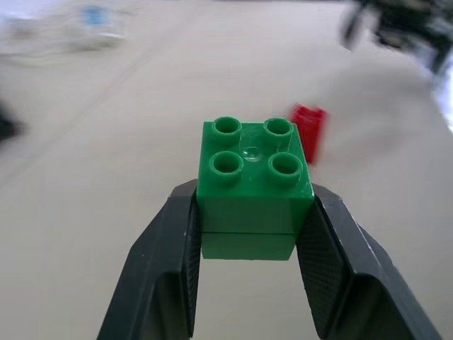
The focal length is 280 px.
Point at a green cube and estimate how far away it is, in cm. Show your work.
Pixel: (255, 190)
Endpoints: (197, 187), (312, 190)
Size in the image = √((312 - 197)² + (190 - 187)²) = 115 px
True size ≈ 3.2 cm
Depth = focal length × true size / size in the image = 280 × 3.2 / 115 = 7.8 cm
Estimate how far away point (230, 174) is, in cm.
7.7
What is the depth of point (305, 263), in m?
0.081
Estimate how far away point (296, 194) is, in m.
0.077
